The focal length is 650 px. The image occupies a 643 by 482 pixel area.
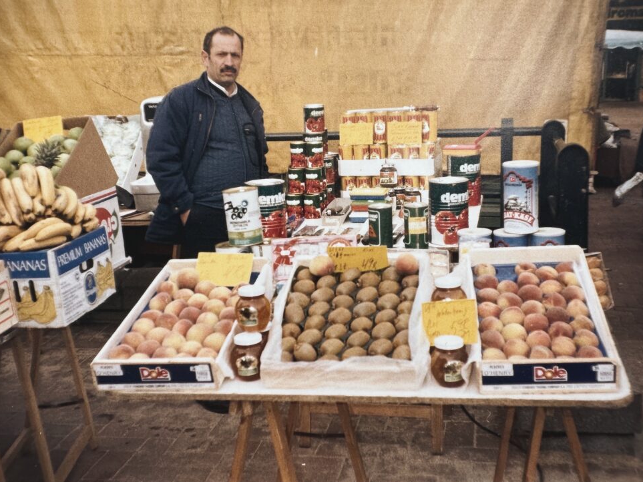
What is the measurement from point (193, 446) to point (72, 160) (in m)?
1.76

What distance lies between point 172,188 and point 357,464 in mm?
2131

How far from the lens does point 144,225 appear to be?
17.6 ft

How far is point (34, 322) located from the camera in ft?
9.28

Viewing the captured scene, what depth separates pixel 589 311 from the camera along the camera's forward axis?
2299 millimetres

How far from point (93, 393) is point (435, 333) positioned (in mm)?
3225

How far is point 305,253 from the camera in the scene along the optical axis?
2.93 metres

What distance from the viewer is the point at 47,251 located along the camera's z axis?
8.96ft

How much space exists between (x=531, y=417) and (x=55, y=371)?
3493 mm

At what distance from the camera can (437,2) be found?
6189 millimetres

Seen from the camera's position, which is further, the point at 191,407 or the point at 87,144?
the point at 191,407

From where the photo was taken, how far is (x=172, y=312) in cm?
254

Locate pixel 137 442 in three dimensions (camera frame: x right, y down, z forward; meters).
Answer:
(-1.10, 1.21, 3.88)

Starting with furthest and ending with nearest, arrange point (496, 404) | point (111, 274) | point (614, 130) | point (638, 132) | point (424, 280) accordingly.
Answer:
1. point (638, 132)
2. point (614, 130)
3. point (111, 274)
4. point (424, 280)
5. point (496, 404)

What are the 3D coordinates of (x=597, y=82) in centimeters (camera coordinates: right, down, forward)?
(273, -156, 637)

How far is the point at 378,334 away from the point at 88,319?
4.43 meters

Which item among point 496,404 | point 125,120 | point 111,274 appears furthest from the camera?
point 125,120

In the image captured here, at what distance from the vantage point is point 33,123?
12.3 ft

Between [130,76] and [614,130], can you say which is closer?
[130,76]

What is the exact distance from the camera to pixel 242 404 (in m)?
2.24

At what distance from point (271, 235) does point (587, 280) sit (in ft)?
4.82

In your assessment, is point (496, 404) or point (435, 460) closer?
point (496, 404)

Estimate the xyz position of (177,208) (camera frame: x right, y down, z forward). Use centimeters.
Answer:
(-92, -21, 416)
